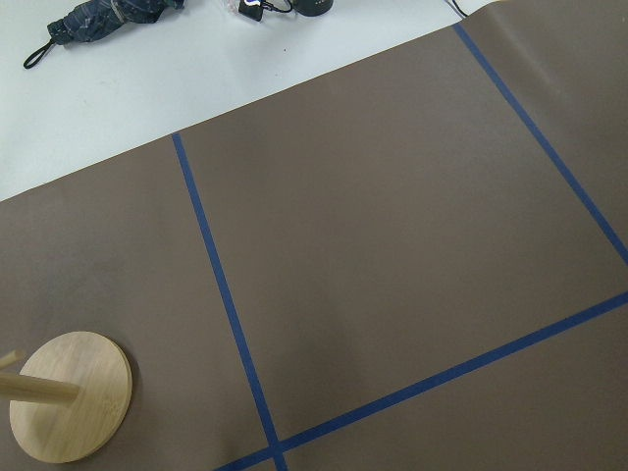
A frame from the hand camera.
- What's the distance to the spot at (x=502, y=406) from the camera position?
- approx. 423 mm
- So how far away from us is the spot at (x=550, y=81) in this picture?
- approx. 553 mm
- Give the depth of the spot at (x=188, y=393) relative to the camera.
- approx. 460 mm
